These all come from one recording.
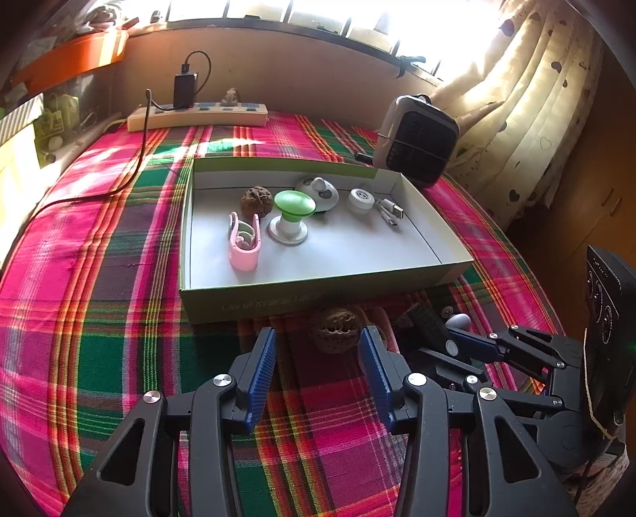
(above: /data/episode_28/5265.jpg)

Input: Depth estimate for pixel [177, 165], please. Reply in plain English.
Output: Seen from the camera, pixel [177, 165] lies at a depth of 23.0 centimeters.
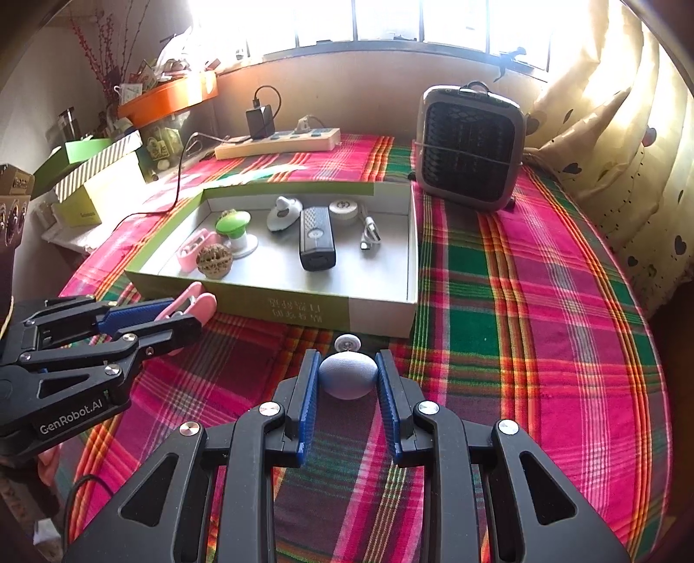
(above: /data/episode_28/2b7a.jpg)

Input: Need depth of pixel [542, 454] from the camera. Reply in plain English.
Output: In camera coordinates, pixel [542, 454] has a depth of 5.0 centimeters.
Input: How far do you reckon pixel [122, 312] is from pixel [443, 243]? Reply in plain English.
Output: The segment joining pixel [122, 312] and pixel [443, 243] has a length of 25.4 centimeters.
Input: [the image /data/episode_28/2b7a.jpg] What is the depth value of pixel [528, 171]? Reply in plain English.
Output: The z-distance from the camera to pixel [528, 171] is 37.7 centimeters.
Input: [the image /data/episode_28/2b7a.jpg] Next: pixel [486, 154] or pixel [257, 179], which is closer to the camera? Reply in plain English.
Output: In the comparison between pixel [486, 154] and pixel [257, 179], the closer to the camera is pixel [486, 154].
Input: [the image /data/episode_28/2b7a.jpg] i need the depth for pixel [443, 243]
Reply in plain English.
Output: Looking through the camera, pixel [443, 243] is about 23.0 centimeters away.
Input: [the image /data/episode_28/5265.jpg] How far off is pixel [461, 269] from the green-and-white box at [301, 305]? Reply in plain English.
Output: In the real scene, the green-and-white box at [301, 305] and pixel [461, 269] are separated by 15.8 centimeters, point to point.
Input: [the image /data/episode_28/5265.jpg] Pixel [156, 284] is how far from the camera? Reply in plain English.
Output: The camera is separated from pixel [156, 284] by 14.0 centimeters.
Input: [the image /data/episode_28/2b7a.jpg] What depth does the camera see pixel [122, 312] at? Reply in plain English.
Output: From where the picture was taken, pixel [122, 312] is about 11.7 centimeters away.
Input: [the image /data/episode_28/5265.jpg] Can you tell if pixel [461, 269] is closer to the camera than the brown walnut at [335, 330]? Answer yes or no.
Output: No.
